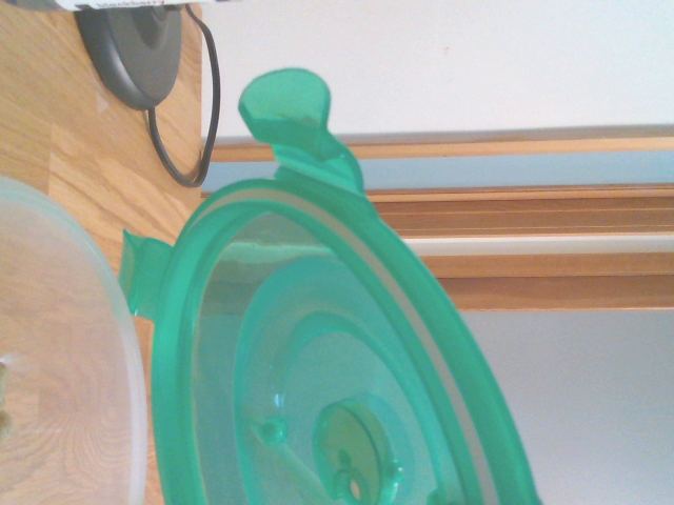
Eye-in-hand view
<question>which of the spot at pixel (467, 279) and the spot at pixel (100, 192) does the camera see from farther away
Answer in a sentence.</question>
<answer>The spot at pixel (467, 279) is farther.</answer>
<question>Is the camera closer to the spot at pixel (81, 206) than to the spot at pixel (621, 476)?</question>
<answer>yep</answer>
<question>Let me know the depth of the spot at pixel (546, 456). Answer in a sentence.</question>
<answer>I'd say 6ft.</answer>
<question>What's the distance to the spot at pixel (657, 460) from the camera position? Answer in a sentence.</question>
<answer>It's 6ft away.</answer>
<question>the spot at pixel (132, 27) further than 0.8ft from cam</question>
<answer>yep</answer>
